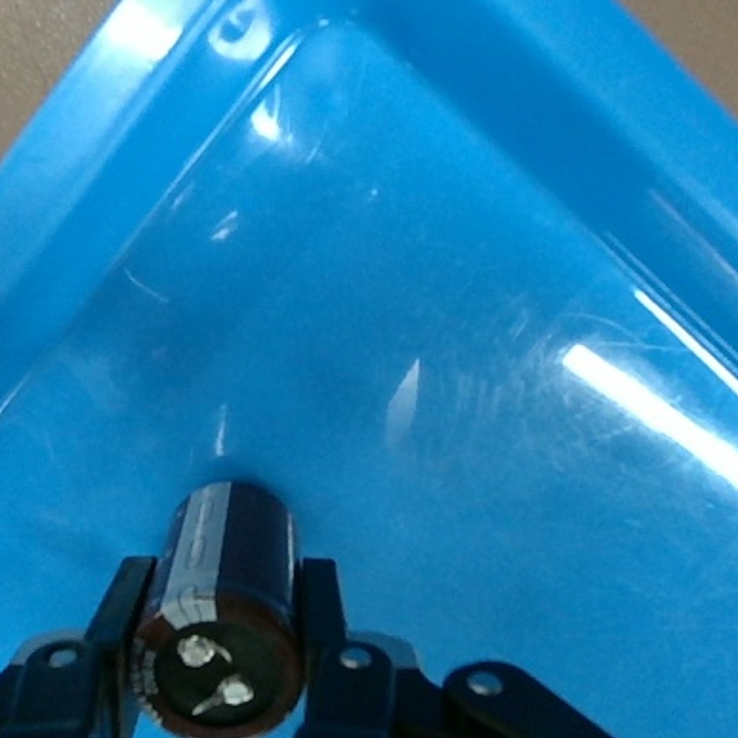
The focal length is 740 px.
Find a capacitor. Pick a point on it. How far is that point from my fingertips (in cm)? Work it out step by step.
Where the fingertips would meet: pixel (226, 629), depth ~ 16.4 cm
Capacitor: pixel (218, 670), depth ~ 12.5 cm
Ahead = object depth - fingertip depth = 12.5 - 16.4 = -3.9 cm
Right of the fingertips ~ 0.1 cm
Down from the fingertips ~ -0.8 cm
Straight-line distance = sqrt(ahead**2 + right**2 + down**2) = sqrt((-3.9)**2 + 0.1**2 + (-0.8)**2) = 4.0 cm
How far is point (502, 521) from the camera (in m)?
0.176
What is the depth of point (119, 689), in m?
0.126
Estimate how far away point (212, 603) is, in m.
0.124
